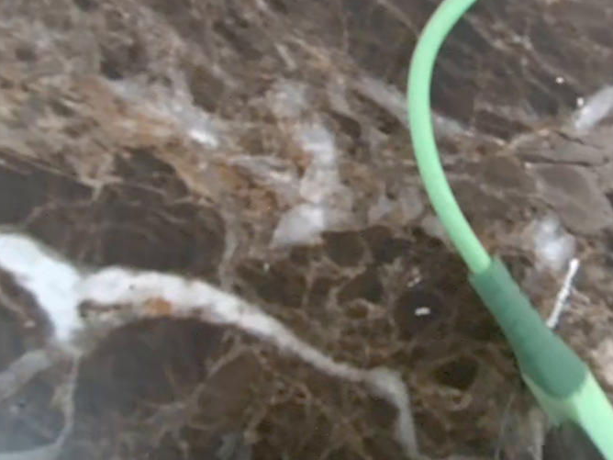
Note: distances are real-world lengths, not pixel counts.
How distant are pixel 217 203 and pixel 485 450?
6.0 cm

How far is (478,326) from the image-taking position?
107 millimetres

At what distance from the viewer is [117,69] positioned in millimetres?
102

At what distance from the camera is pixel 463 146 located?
10.4 cm

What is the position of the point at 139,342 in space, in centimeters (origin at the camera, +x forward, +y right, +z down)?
(10.6, -2.5, 1.5)

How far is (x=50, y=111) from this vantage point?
10.2cm

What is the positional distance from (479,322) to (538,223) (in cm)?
1.9

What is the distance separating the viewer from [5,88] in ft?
0.334

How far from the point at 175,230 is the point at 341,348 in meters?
0.033

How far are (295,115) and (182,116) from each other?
0.018 meters

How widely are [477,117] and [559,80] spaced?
0.054 feet

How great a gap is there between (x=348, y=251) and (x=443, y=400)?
0.029 meters

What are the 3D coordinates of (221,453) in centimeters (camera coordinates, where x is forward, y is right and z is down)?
(9.5, -1.1, 2.8)

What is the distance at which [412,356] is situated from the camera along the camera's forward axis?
108 millimetres

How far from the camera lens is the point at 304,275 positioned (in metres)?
0.106

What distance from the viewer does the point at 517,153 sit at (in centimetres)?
10.4

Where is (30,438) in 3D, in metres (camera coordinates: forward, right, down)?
(0.108, -0.041, 0.028)

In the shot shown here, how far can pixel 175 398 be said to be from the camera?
10.7 cm
